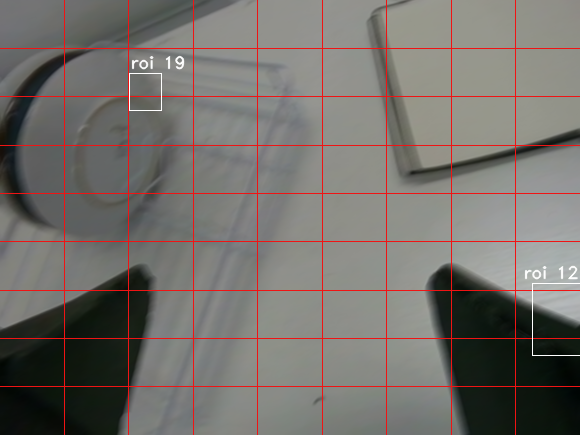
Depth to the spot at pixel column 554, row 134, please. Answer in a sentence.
The distance between the camera and the spot at pixel column 554, row 134 comes out to 45.7 cm.
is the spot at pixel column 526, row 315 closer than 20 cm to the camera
Yes.
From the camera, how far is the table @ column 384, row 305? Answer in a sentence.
The table @ column 384, row 305 appears at a camera distance of 48.2 cm.
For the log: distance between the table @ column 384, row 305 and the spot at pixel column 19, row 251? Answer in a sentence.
The estimated distance from the spot at pixel column 19, row 251 to the table @ column 384, row 305 is 56.0 cm.
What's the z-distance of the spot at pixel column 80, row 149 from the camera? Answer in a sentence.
The distance between the lens and the spot at pixel column 80, row 149 is 46.2 cm.
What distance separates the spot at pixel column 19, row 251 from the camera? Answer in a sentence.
The spot at pixel column 19, row 251 sits 70.7 cm from the camera.
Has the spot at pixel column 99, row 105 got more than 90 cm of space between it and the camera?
No.
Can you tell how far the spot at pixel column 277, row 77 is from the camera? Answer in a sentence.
The spot at pixel column 277, row 77 is at a depth of 60.7 cm.
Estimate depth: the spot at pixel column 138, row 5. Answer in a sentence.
In this image, the depth of the spot at pixel column 138, row 5 is roughly 69.1 cm.
